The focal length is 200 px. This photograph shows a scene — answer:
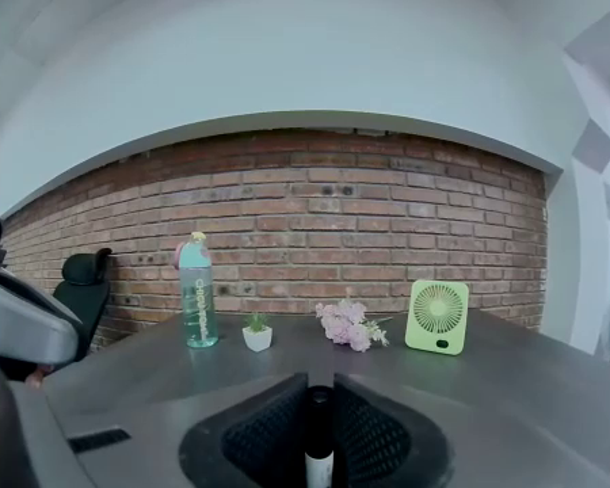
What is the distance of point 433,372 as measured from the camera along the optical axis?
0.290 m

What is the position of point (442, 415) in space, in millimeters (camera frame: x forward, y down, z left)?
(181, 229, -186)

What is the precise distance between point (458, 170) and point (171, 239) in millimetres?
1191

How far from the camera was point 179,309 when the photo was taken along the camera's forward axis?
74.7 cm

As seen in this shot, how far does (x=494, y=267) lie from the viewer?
0.660 m

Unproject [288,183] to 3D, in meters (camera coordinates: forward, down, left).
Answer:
(0.742, -0.219, 0.062)

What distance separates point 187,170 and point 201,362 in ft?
2.398

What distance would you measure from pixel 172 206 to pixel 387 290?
2.950 ft

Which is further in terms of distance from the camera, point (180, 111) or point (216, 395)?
point (180, 111)

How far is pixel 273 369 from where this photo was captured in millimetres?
348

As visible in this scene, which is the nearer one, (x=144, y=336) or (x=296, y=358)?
(x=296, y=358)

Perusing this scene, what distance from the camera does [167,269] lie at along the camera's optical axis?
76.1 cm

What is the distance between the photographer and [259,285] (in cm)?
72.8

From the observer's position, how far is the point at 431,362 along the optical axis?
1.061 feet

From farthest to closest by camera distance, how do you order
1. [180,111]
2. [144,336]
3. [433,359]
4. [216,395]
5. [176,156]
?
[176,156] > [180,111] > [144,336] > [433,359] > [216,395]

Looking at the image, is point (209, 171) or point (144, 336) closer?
point (144, 336)

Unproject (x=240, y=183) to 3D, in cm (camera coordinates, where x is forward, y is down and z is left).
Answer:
(75.6, -22.7, 24.0)

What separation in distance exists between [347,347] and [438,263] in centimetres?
51.2

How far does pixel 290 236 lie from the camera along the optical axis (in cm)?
73.0

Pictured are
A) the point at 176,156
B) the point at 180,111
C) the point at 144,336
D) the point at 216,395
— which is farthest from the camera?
the point at 176,156

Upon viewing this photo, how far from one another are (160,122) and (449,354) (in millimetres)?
1154

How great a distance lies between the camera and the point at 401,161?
71.7 cm

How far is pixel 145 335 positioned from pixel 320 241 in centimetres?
63.0
